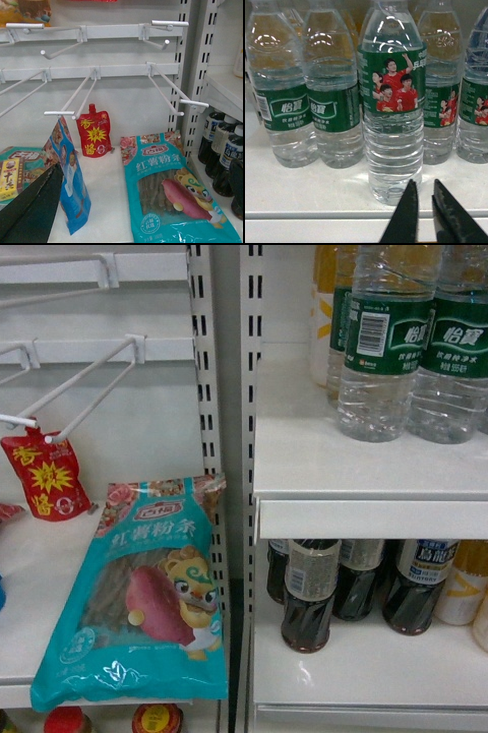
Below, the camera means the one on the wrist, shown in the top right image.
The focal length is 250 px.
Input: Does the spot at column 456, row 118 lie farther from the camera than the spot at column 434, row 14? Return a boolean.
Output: true
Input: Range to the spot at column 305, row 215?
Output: 284 millimeters
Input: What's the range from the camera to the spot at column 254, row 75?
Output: 302 millimeters
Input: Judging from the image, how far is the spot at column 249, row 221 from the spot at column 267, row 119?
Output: 118 millimeters
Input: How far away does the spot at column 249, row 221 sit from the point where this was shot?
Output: 286 millimeters
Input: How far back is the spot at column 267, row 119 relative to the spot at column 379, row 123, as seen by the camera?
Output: 95 millimeters
